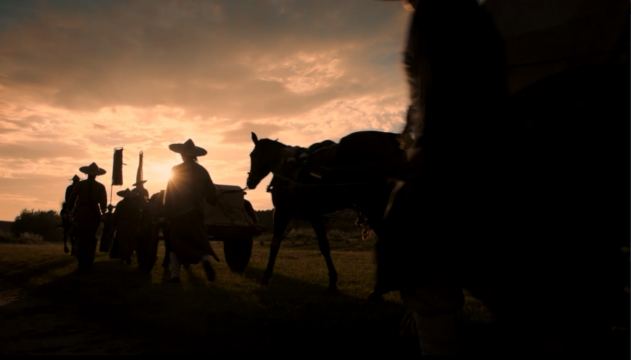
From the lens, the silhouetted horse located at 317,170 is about 509 cm away.
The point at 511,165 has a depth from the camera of 231 cm.
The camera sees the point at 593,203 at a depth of 224 cm.
